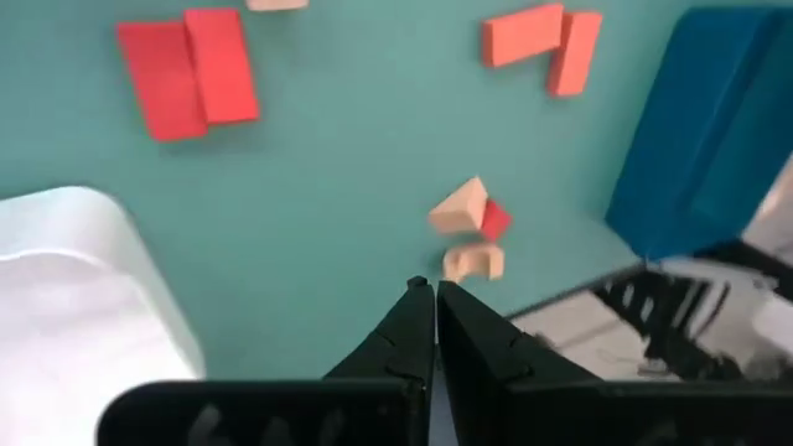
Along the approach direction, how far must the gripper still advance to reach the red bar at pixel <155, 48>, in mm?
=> 128 mm
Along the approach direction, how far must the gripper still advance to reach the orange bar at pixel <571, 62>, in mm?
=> 245 mm
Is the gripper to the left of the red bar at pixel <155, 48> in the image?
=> no
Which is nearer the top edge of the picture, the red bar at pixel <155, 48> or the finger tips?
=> the red bar at pixel <155, 48>
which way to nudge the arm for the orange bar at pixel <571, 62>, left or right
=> right
